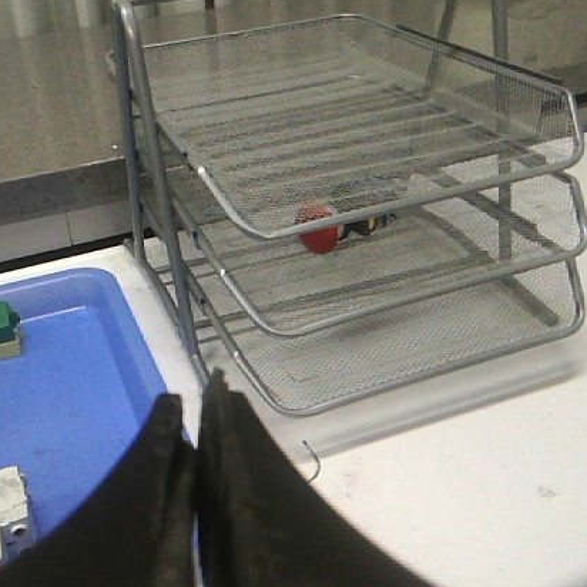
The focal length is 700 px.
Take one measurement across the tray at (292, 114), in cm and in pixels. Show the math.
True span ≈ 26.6 cm
Opposite edges: (177, 147), (559, 86)
Apparent span = sqrt((559 - 177)^2 + (147 - 86)^2) = 387 px
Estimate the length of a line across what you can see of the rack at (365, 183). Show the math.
True span ≈ 35.0 cm
Opposite edges: (134, 211), (568, 167)
Apparent span = sqrt((568 - 134)^2 + (211 - 167)^2) = 436 px
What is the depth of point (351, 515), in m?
0.421
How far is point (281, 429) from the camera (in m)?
0.484
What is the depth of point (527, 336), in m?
0.480
